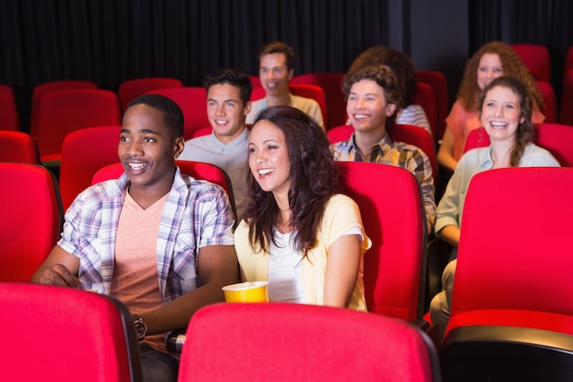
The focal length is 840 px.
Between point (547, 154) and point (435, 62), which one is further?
point (435, 62)

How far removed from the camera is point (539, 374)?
1914 millimetres

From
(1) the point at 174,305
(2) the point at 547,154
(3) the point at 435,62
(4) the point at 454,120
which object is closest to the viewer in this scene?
(1) the point at 174,305

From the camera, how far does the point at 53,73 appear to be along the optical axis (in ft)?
21.5

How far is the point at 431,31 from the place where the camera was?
6697 millimetres

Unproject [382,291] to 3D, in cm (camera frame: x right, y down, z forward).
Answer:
(29, 30, 249)

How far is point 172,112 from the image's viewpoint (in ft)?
8.27

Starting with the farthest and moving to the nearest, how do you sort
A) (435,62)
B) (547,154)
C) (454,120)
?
(435,62) → (454,120) → (547,154)

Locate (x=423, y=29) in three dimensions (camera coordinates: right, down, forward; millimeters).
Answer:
(1092, -1288, 6701)

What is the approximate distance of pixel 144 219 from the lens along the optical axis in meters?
2.45

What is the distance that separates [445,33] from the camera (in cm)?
668

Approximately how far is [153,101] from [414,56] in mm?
4561

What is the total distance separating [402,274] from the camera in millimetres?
2436

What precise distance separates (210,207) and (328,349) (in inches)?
46.7

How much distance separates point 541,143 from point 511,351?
1.52 metres

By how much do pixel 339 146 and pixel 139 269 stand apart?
4.12 feet

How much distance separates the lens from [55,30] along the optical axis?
21.4ft

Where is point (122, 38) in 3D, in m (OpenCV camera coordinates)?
(-1.32, -1.23, 6.72)

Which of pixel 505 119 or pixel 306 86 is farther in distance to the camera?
pixel 306 86

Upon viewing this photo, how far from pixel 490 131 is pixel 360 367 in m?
2.15

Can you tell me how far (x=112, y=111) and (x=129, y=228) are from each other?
2.56 metres

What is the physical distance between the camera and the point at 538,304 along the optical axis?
7.83 ft
